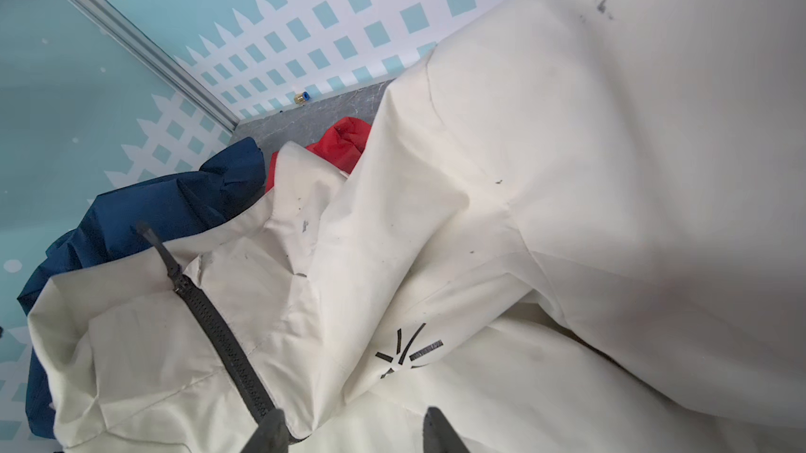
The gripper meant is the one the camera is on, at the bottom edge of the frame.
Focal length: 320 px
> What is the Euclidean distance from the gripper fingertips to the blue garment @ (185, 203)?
Looks like 41.7 cm.
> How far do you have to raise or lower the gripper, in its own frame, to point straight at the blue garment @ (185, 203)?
The gripper should go 4.7 cm down.
